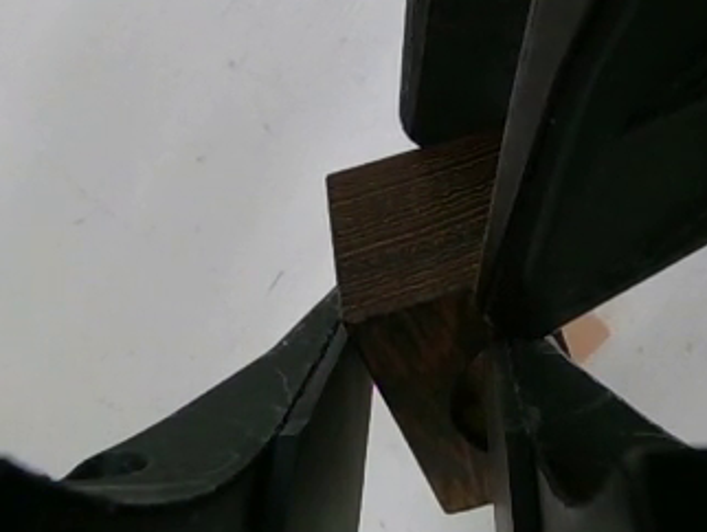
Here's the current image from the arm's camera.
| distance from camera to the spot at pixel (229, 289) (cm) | 39.0 |
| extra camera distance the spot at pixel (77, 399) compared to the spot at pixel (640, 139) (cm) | 32.8 |
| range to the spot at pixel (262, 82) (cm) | 38.5 |
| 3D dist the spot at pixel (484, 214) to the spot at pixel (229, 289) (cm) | 28.2 |
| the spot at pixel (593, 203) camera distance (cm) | 8.8 |
